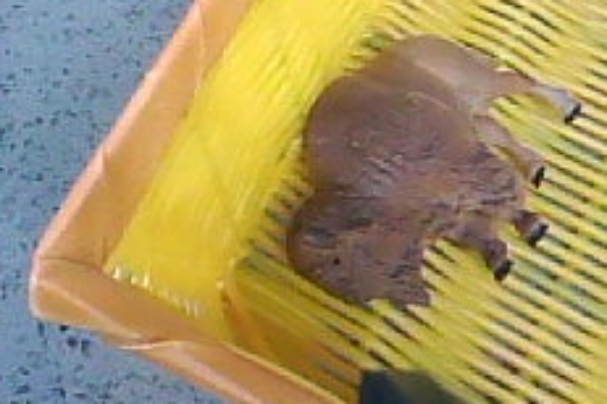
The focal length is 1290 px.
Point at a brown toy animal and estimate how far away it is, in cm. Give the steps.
Location: (413, 166)
Edge pixels: (306, 144), (524, 204)
Size in pixels = √((524 - 306)² + (204 - 144)²) = 226 px
True size ≈ 5.4 cm
Distance from the camera = focal length · true size / size in pixels = 1290 · 5.4 / 226 = 30.8 cm
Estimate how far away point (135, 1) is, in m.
0.38
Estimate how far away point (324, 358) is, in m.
0.31
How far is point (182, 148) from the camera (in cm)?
28.1
